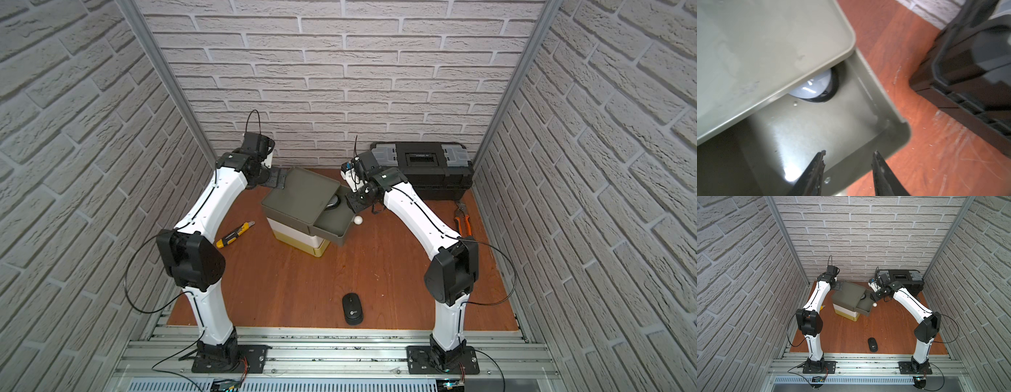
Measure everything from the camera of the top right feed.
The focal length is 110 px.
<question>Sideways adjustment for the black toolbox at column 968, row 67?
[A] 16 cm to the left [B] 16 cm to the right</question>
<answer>B</answer>
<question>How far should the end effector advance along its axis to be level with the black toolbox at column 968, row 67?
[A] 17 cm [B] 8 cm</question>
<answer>B</answer>
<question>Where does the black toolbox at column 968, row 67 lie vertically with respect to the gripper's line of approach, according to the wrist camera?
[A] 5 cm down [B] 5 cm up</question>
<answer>B</answer>
